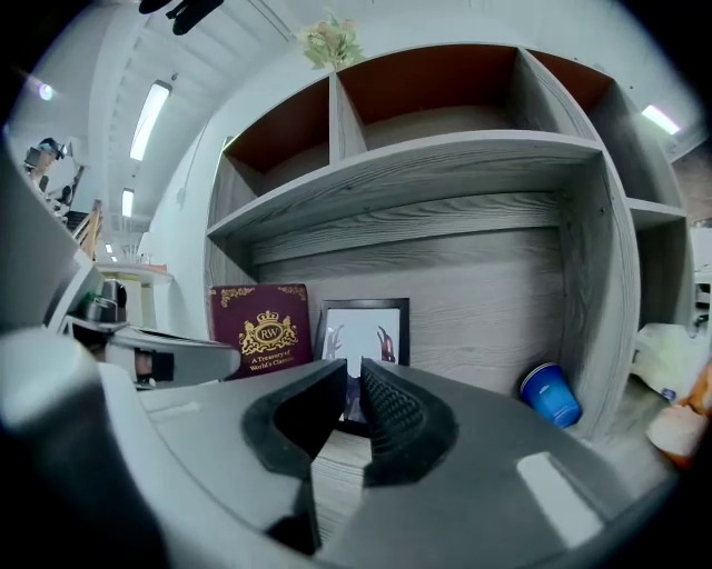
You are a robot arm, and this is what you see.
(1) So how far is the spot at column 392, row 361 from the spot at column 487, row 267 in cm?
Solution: 19.2 cm
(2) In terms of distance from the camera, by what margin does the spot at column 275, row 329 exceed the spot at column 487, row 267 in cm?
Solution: 5.1 cm
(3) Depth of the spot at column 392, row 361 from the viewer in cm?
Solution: 21.7 cm
